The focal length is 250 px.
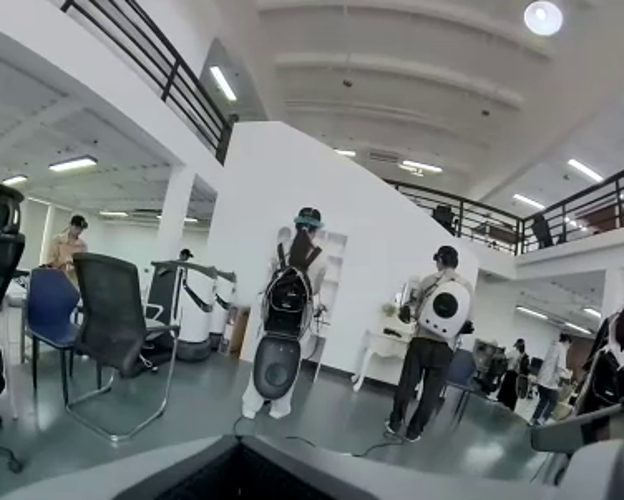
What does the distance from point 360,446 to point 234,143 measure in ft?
14.601

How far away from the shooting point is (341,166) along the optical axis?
389.1 cm

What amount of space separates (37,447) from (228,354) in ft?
8.102

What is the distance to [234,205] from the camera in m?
3.831

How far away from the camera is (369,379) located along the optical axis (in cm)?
327.0

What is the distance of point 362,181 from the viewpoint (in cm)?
383.7

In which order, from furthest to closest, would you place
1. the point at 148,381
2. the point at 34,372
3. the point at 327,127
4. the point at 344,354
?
1. the point at 327,127
2. the point at 344,354
3. the point at 148,381
4. the point at 34,372

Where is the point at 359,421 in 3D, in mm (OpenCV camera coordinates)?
(513, 1493, 1980)

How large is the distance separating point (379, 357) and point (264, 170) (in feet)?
10.595

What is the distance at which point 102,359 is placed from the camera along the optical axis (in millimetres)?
897

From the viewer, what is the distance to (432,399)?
6.210ft

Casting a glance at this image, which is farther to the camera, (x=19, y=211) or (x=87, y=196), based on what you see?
(x=87, y=196)

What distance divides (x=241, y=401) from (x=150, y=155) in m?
3.588

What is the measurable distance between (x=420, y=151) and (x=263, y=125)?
19.114ft

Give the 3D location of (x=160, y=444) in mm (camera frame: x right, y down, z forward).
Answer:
(-774, 1037, 905)

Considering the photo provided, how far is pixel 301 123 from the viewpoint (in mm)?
7797

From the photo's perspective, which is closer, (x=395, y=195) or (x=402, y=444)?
(x=402, y=444)

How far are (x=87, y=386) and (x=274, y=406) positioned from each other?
4.814 ft

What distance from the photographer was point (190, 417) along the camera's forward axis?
1.274 meters

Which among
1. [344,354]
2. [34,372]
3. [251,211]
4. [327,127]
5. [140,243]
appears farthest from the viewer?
[327,127]

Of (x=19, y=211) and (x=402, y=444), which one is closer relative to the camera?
(x=19, y=211)

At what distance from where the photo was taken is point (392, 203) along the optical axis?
3768mm

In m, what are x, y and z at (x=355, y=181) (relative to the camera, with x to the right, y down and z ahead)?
(0.648, -0.989, 3.835)
